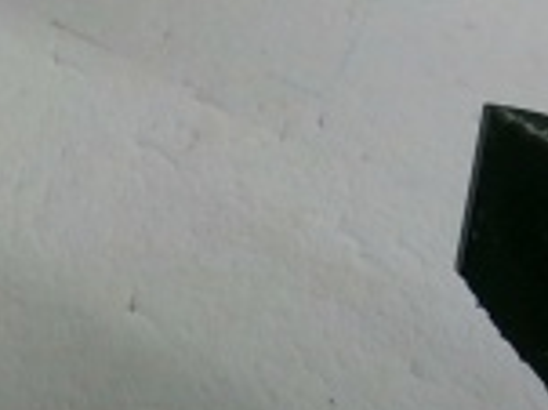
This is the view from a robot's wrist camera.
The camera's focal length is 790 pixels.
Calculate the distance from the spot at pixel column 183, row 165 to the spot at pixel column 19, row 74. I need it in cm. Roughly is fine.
4 centimetres
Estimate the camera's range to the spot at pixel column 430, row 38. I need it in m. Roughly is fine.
0.21 metres
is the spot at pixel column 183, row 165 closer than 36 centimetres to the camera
yes
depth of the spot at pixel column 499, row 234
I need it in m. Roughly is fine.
0.10 metres
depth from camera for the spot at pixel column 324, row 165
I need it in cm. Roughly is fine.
17 centimetres
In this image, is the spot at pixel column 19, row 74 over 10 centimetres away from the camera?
yes
